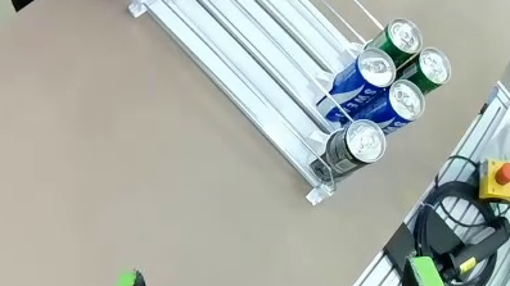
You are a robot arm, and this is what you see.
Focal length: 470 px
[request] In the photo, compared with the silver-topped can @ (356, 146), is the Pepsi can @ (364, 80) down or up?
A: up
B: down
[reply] A
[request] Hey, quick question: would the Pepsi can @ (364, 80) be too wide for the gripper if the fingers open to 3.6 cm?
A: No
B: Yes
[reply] B
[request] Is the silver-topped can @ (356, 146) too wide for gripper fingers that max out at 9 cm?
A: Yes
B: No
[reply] B
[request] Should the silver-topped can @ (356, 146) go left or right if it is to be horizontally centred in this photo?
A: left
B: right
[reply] A
